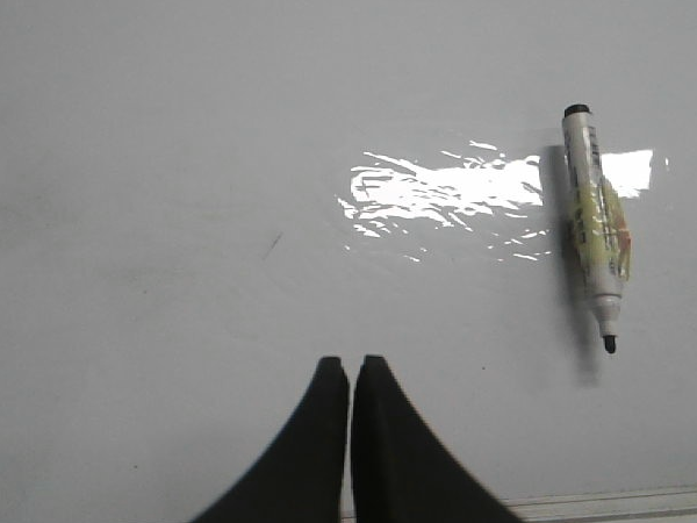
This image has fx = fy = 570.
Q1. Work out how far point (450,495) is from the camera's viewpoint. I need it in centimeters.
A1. 7.1 cm

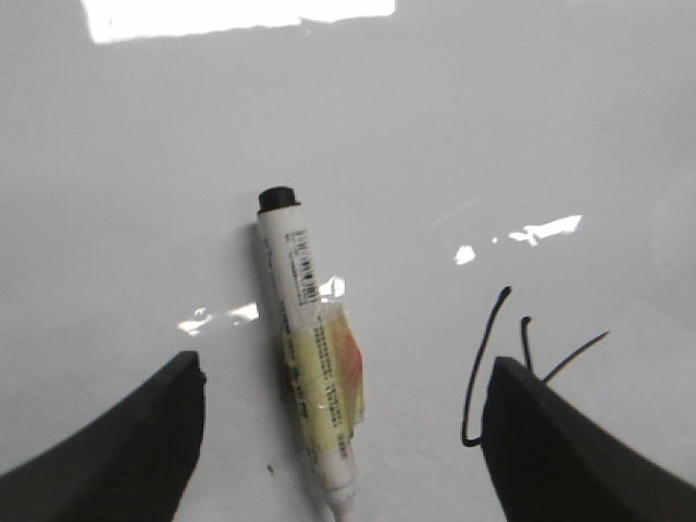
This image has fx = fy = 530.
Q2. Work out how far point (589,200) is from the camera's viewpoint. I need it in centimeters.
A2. 25.8 cm

